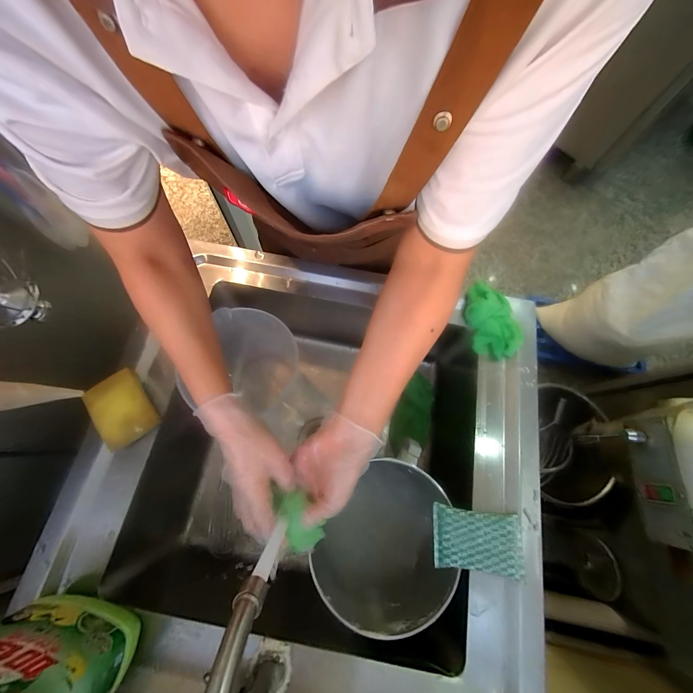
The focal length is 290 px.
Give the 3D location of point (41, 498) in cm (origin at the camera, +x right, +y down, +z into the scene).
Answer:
(-62.8, 31.4, 60.4)

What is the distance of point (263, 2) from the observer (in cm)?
15.8

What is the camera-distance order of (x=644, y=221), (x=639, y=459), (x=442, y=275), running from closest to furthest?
(x=442, y=275)
(x=639, y=459)
(x=644, y=221)

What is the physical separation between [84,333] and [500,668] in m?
0.863

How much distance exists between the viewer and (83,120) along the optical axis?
0.627 feet

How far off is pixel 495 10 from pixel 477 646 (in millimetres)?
628

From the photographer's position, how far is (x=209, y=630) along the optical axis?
1.300ft

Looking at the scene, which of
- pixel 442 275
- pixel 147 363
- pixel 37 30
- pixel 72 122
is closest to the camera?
pixel 37 30

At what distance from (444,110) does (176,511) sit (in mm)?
720

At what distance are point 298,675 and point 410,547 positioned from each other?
0.842 feet

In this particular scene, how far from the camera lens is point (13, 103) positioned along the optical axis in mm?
174

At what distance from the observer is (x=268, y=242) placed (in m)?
0.557

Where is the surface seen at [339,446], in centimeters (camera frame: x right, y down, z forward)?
(-0.8, 11.1, 32.5)

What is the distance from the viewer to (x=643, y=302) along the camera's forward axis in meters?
0.960

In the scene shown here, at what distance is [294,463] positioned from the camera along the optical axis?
369 mm

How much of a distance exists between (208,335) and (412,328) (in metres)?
0.240

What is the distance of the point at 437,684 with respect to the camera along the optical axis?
1.253 feet

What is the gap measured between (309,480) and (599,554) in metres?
0.799

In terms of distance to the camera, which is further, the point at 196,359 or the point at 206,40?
the point at 196,359

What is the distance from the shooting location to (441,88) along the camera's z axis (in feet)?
0.520

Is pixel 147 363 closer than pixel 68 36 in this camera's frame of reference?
No

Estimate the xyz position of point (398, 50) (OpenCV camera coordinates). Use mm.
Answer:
(28, -158, 156)

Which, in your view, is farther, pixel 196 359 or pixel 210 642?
pixel 210 642
